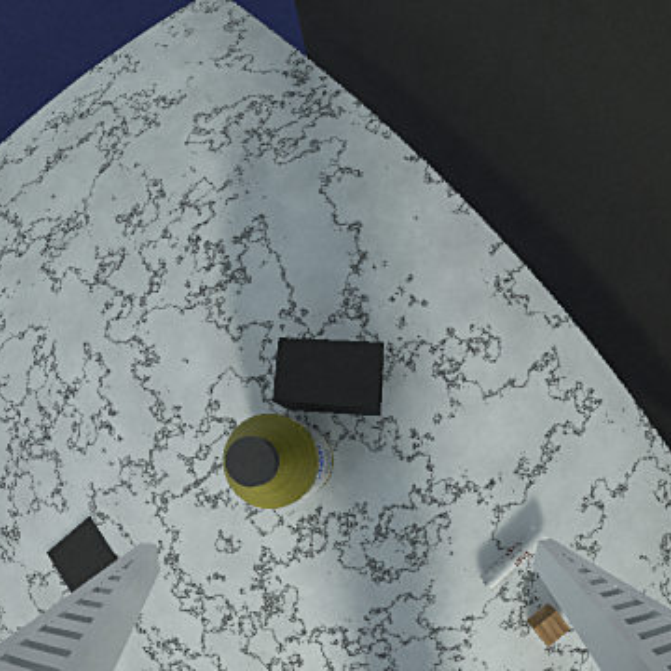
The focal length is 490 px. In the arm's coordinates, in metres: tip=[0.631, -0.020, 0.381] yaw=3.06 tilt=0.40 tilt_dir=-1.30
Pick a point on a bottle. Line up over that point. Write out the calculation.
Bottle: pixel (263, 461)
Spot straight below the gripper: (375, 488)
Gap right in the image ≈ -0.061 m
Gap up in the image ≈ 0.025 m
Image right, in the arm's axes = (cos(yaw), sin(yaw)) = (cos(3.06), sin(3.06)) = (-0.997, 0.082)
Image up, in the arm's axes = (-sin(yaw), cos(yaw)) = (-0.082, -0.997)
Move = gap right × image right + gap up × image up = -0.061 × (-0.997, 0.082) + 0.025 × (-0.082, -0.997) = (0.059, -0.030) m
Goal = tip + move = (0.631, -0.020) + (0.059, -0.030) = (0.690, -0.050) m
Length of the move = √(0.059² + (-0.030)²) = 0.066 m
Lined up before moving (within 0.02 m)? 0.066 ≥ 0.02, so no
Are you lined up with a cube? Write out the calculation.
Cube: pixel (548, 625)
Spot straight below the gripper: (375, 488)
Gap right in the image ≈ 0.153 m
Gap up in the image ≈ -0.129 m
Image right, in the arm's axes = (cos(yaw), sin(yaw)) = (cos(3.06), sin(3.06)) = (-0.997, 0.082)
Image up, in the arm's axes = (-sin(yaw), cos(yaw)) = (-0.082, -0.997)
Move = gap right × image right + gap up × image up = 0.153 × (-0.997, 0.082) + (-0.129) × (-0.082, -0.997) = (-0.142, 0.141) m
Goal = tip + move = (0.631, -0.020) + (-0.142, 0.141) = (0.489, 0.121) m
Length of the move = √((-0.142)² + 0.141²) = 0.200 m
Lined up (within 0.02 m)? 0.200 ≥ 0.02, so no
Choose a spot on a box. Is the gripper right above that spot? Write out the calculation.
Box: pixel (328, 375)
Spot straight below the gripper: (375, 488)
Gap right in the image ≈ -0.033 m
Gap up in the image ≈ 0.090 m
Image right, in the arm's axes = (cos(yaw), sin(yaw)) = (cos(3.06), sin(3.06)) = (-0.997, 0.082)
Image up, in the arm's axes = (-sin(yaw), cos(yaw)) = (-0.082, -0.997)
Move = gap right × image right + gap up × image up = -0.033 × (-0.997, 0.082) + 0.090 × (-0.082, -0.997) = (0.026, -0.092) m
Goal = tip + move = (0.631, -0.020) + (0.026, -0.092) = (0.657, -0.112) m
Length of the move = √(0.026² + (-0.092)²) = 0.096 m
Lined up (within 0.02 m)? 0.096 ≥ 0.02, so no
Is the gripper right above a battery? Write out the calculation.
Battery: pixel (513, 558)
Spot straight below the gripper: (375, 488)
Gap right in the image ≈ 0.120 m
Gap up in the image ≈ -0.064 m
Image right, in the arm's axes = (cos(yaw), sin(yaw)) = (cos(3.06), sin(3.06)) = (-0.997, 0.082)
Image up, in the arm's axes = (-sin(yaw), cos(yaw)) = (-0.082, -0.997)
Move = gap right × image right + gap up × image up = 0.120 × (-0.997, 0.082) + (-0.064) × (-0.082, -0.997) = (-0.114, 0.074) m
Goal = tip + move = (0.631, -0.020) + (-0.114, 0.074) = (0.517, 0.054) m
Length of the move = √((-0.114)² + 0.074²) = 0.136 m
Lined up (within 0.02 m)? 0.136 ≥ 0.02, so no
